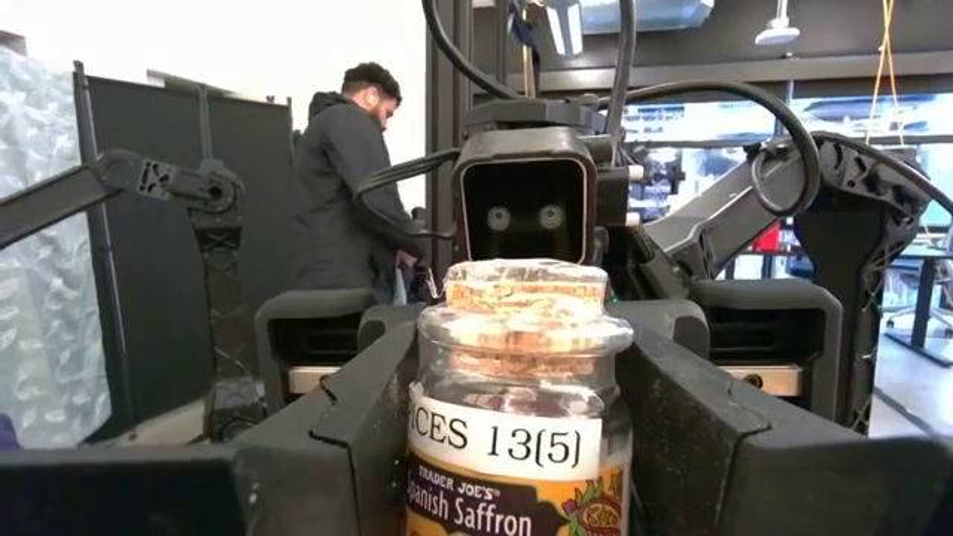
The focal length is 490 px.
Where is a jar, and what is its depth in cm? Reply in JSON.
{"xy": [521, 426], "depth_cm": 7.2}
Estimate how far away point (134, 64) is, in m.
2.727
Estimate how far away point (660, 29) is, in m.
3.862
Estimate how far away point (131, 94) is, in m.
2.585
